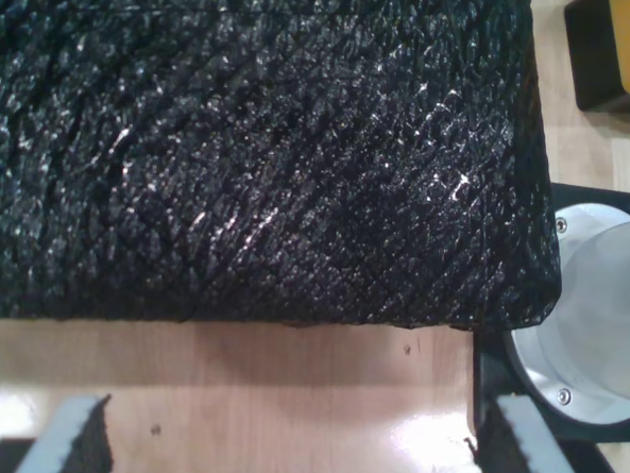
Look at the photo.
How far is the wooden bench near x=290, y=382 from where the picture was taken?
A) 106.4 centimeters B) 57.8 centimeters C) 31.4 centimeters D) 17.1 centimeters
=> C) 31.4 centimeters
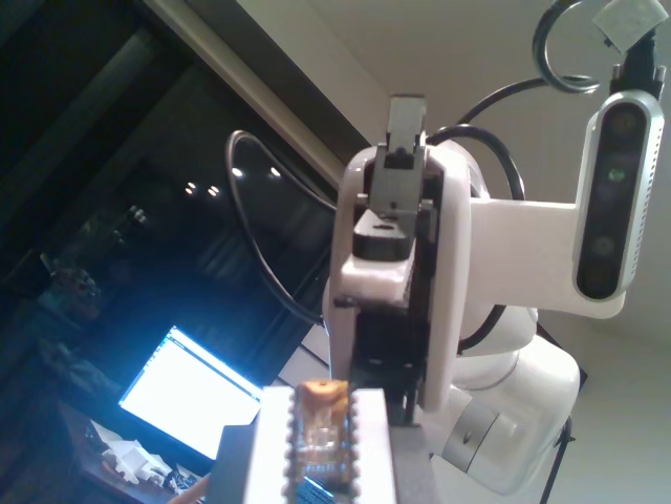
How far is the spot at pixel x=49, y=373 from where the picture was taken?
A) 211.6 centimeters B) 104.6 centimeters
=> A) 211.6 centimeters
